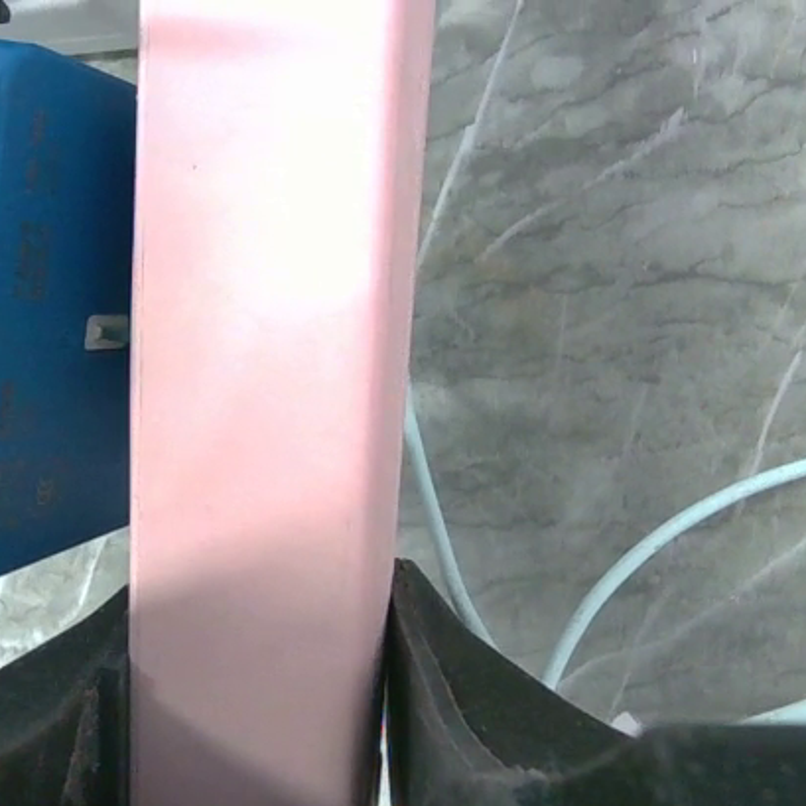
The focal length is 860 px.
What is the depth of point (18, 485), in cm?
10.0
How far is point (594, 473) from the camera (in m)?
0.170
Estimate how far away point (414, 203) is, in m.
0.092
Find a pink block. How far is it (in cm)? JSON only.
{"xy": [278, 79], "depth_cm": 8.4}
